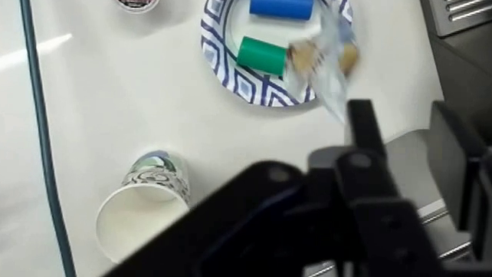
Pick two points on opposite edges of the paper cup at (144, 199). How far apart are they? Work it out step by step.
Physical size: about 10.6 cm
Edges: (96, 235), (186, 168)
Size in the image = sqrt((186 - 96)^2 + (235 - 168)^2) = 112 px
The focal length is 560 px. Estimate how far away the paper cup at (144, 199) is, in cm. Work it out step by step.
Depth = focal length * physical size / size in the image = 560 * 10.6 / 112 = 53.0 cm
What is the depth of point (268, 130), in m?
0.614
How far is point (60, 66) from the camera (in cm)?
57.0
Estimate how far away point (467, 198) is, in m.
0.137
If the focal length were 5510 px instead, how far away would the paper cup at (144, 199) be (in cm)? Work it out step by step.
Depth = focal length * physical size / size in the image = 5510 * 10.6 / 112 = 521.5 cm
